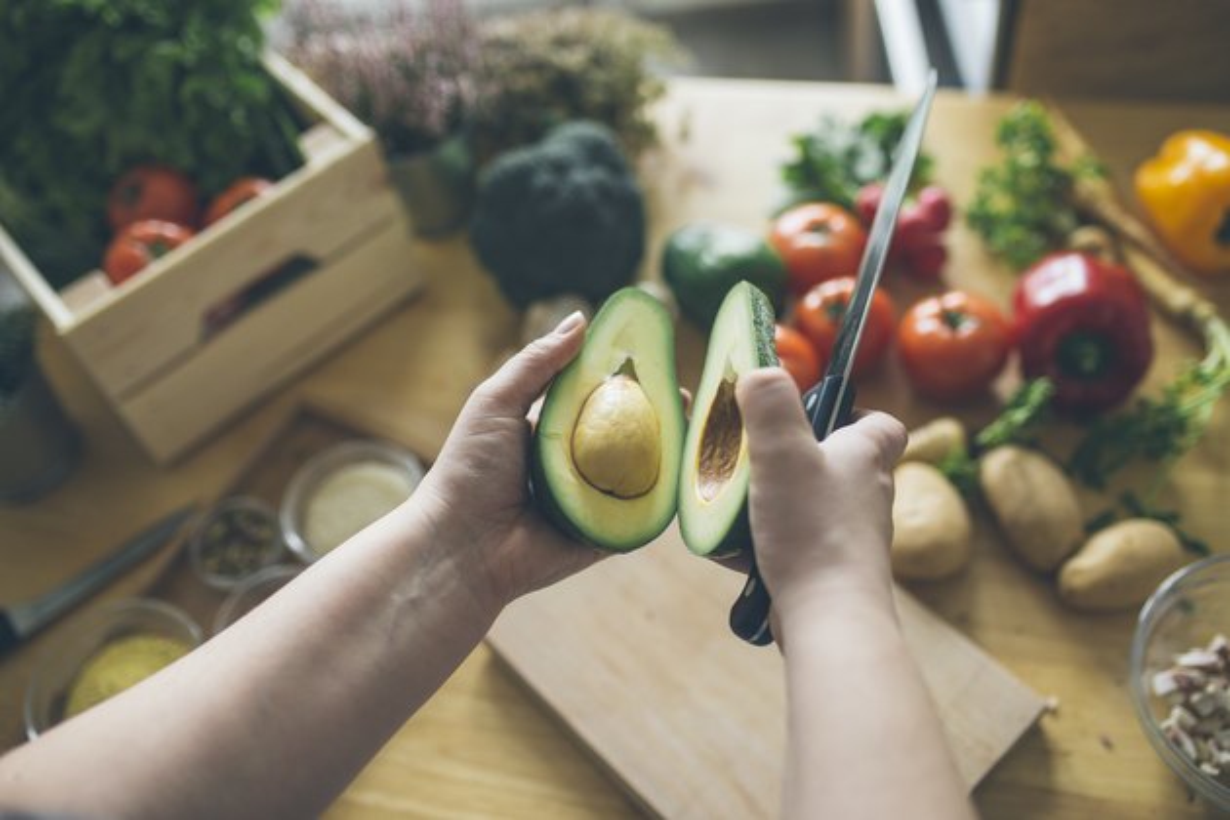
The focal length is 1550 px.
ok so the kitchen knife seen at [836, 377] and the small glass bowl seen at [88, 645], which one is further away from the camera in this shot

the small glass bowl

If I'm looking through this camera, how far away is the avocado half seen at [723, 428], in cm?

around 68.0 centimeters

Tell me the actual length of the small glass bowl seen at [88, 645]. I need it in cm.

around 9.2 centimeters

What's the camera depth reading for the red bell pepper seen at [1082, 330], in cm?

around 83.5 centimeters

